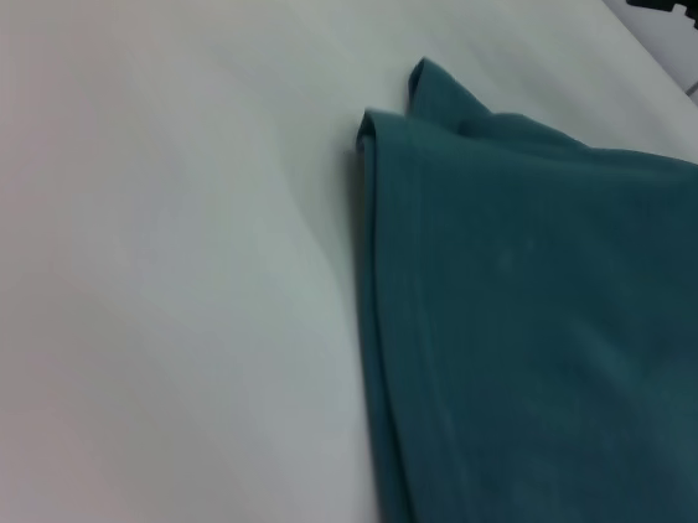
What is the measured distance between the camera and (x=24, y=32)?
0.253 m

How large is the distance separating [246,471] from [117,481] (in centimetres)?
3.5

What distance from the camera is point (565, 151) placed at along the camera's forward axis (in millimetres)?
356

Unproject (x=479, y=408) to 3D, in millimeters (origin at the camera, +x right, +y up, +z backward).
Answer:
(41, -46, -239)

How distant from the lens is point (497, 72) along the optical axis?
47.3cm

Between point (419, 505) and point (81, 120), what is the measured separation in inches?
6.25

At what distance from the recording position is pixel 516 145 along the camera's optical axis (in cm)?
35.6

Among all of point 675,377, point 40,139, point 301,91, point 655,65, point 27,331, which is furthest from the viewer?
point 655,65

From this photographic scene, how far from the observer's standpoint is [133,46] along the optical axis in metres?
0.281

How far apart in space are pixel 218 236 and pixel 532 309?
4.53 inches

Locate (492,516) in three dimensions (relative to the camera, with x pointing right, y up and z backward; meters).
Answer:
(0.041, -0.073, -0.217)

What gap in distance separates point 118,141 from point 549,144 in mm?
208

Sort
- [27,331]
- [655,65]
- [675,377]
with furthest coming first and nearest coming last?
[655,65]
[675,377]
[27,331]

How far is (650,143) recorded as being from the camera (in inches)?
22.09

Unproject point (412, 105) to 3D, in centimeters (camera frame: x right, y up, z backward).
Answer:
(3.1, 7.6, -37.0)

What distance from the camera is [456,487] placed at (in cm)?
22.0

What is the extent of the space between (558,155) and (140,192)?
19.8 centimetres

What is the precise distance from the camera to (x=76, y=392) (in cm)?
18.9

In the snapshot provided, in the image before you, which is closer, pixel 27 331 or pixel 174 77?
pixel 27 331

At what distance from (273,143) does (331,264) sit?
58 mm

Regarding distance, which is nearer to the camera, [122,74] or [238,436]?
[238,436]

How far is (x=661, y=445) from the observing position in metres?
0.254

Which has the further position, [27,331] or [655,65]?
[655,65]
